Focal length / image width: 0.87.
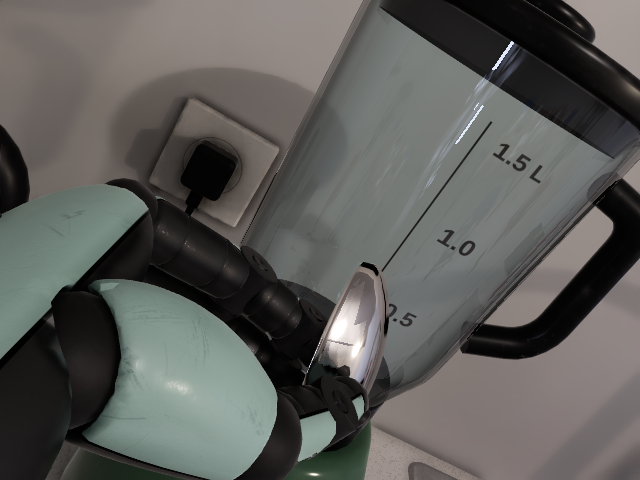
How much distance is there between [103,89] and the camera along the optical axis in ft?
1.508

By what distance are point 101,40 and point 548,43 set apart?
1.225 feet

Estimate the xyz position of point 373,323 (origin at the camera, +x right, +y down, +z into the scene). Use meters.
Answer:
(0.015, 0.023, 0.154)

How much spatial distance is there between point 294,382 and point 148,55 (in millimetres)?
372

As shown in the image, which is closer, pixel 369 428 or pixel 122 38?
pixel 369 428

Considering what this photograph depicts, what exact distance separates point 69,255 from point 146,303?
0.045 feet

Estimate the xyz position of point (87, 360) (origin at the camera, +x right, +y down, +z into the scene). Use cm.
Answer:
(-3.0, 1.5, 7.2)

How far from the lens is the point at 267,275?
0.473 feet

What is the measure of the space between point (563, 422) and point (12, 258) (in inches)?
24.49

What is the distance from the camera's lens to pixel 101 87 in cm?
45.9

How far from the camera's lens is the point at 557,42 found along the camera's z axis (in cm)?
18.0

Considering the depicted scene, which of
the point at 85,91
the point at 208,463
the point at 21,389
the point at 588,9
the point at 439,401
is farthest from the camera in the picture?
the point at 439,401

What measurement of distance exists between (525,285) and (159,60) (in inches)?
14.88

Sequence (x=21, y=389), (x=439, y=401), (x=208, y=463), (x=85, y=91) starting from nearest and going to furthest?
(x=21, y=389) → (x=208, y=463) → (x=85, y=91) → (x=439, y=401)

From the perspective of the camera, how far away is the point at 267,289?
0.144 meters

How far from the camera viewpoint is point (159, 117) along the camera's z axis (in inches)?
18.42

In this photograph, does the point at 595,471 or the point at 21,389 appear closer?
the point at 21,389

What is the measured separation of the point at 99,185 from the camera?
0.357 ft

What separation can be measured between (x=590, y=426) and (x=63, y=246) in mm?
631

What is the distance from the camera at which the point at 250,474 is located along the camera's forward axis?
0.094m

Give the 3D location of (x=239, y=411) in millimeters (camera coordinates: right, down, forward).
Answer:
(-12, 26, 87)

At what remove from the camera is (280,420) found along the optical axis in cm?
9.8

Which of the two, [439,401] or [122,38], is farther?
[439,401]
